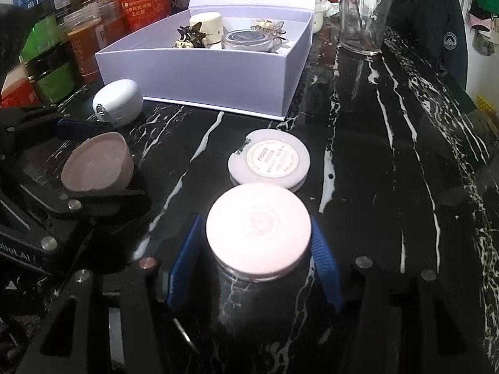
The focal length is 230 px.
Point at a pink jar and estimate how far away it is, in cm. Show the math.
Pixel: (258, 235)
Opposite edges: (205, 231), (311, 231)
Span in pixels = 311 - 205 = 106 px
Physical span ~ 4.9 cm
Distance from the camera = focal length * physical span / span in pixels = 230 * 4.9 / 106 = 10.6 cm
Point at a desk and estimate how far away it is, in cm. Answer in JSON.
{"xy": [389, 159], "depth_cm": 16.3}
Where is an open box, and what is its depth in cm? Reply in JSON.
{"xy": [219, 76], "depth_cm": 18.5}
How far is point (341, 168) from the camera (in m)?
0.16
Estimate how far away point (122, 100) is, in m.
0.17
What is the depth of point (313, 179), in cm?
15.3
